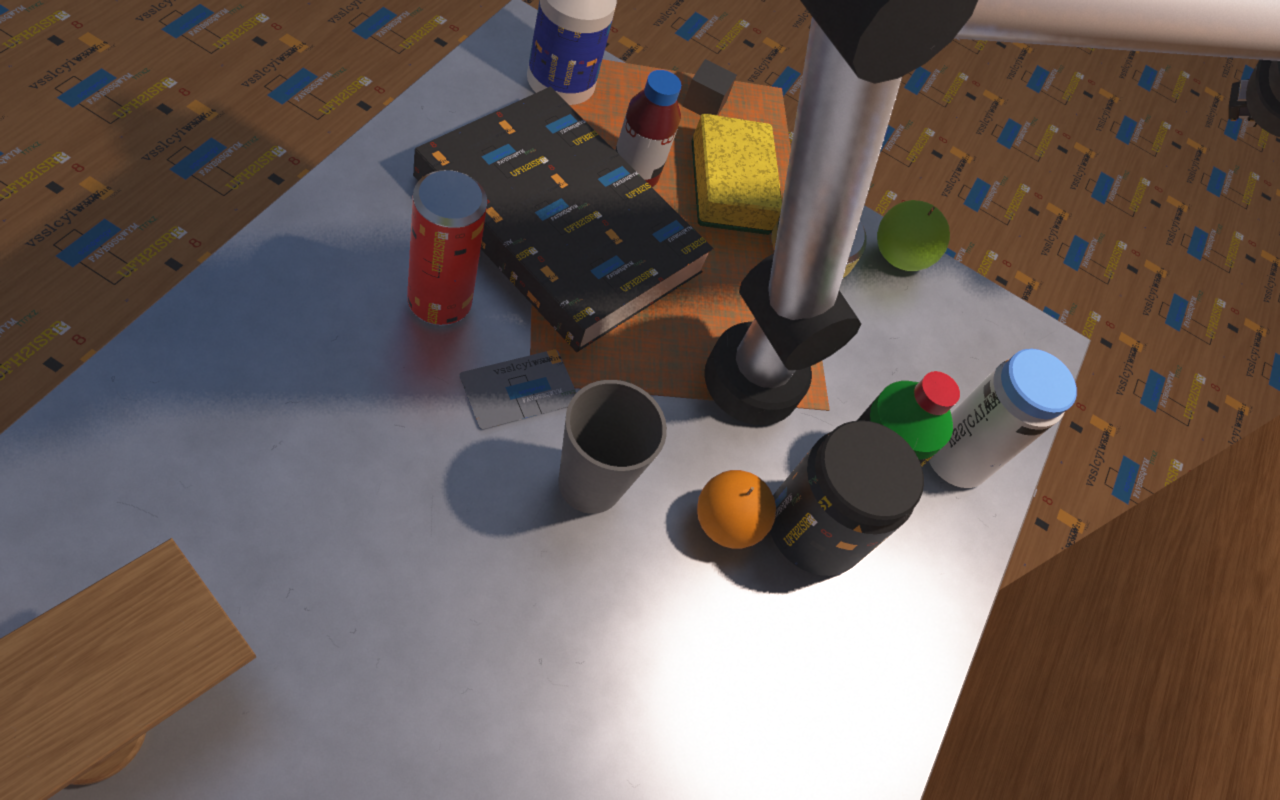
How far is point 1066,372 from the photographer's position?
0.763 meters

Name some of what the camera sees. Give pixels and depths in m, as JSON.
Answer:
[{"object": "sponge", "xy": [736, 175], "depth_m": 0.927}]

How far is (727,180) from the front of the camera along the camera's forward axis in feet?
3.023

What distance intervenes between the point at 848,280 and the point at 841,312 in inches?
9.11

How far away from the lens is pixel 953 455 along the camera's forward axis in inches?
32.48

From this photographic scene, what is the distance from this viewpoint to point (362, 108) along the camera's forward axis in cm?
171.7

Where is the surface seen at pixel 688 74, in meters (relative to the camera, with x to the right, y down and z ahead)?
(0.051, -0.340, 1.038)

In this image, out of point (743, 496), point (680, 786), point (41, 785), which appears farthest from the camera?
point (743, 496)

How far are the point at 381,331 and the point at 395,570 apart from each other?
20.3 centimetres

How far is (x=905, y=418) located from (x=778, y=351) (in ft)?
0.351

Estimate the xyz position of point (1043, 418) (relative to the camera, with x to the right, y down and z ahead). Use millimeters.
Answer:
(305, 14, 751)

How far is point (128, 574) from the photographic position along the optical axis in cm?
57.5

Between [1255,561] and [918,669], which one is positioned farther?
[1255,561]

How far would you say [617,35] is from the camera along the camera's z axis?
196.4 centimetres

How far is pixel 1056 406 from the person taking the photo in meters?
0.744

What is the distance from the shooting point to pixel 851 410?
2.857ft

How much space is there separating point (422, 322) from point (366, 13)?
49.32 inches

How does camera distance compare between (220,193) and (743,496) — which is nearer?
(743,496)
